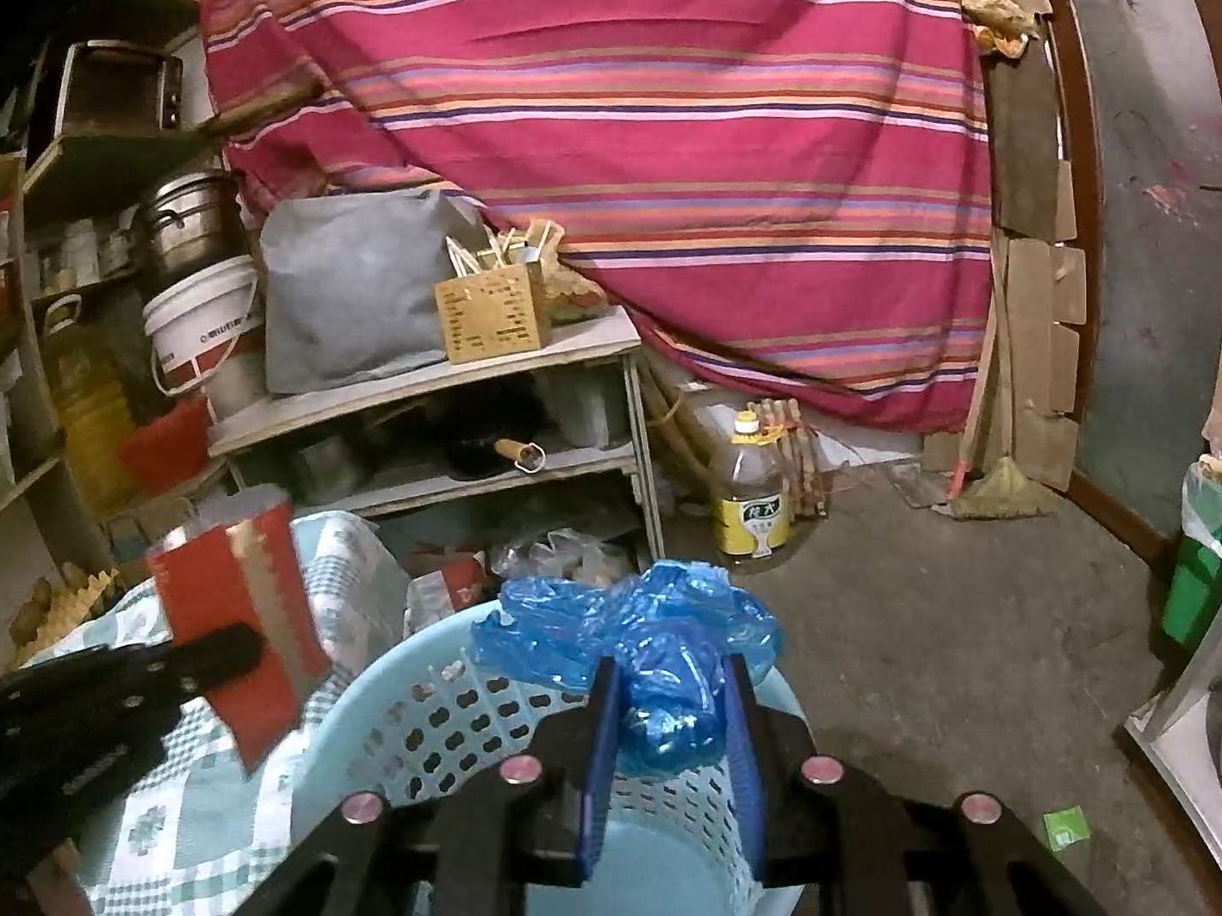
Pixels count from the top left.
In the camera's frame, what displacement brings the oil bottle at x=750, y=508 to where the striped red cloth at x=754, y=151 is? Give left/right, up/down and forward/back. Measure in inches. Right 0.5 in; up 28.8 in; back 6.9 in
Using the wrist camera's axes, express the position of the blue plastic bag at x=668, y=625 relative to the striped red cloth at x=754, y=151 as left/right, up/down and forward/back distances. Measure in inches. Left 6.9 in; down 31.6 in; back 29.0 in
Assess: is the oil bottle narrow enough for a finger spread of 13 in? Yes
